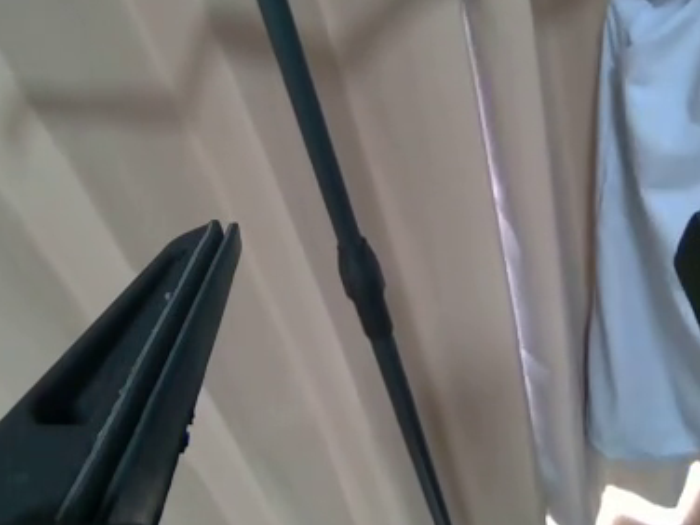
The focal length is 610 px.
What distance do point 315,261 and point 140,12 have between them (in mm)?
296

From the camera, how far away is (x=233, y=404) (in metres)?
0.81

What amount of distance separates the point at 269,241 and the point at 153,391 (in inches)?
22.71

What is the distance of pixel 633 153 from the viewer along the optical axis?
583mm

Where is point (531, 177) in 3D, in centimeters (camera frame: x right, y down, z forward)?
(19.2, -9.0, 63.3)

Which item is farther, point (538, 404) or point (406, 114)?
point (538, 404)

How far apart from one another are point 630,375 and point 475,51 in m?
0.51

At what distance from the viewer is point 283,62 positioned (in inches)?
16.14

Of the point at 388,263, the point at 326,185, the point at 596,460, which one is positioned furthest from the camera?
the point at 596,460

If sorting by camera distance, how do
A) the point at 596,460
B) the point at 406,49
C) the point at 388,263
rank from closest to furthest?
the point at 406,49 → the point at 388,263 → the point at 596,460

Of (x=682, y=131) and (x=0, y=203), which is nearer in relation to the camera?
(x=682, y=131)

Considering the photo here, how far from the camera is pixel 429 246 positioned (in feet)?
2.40

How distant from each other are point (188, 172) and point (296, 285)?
172 mm

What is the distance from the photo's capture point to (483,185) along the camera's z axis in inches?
25.58

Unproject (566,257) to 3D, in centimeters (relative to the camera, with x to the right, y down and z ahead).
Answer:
(26.7, -0.6, 73.2)

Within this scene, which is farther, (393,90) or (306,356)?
(306,356)

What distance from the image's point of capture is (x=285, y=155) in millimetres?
628

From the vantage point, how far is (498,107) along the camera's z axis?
59.4cm

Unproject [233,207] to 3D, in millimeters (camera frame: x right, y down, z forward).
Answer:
(-124, -60, 683)

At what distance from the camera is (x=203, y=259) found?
15.0 centimetres

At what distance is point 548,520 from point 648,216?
671 millimetres

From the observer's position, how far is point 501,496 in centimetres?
100.4

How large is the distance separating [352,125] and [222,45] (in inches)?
6.55
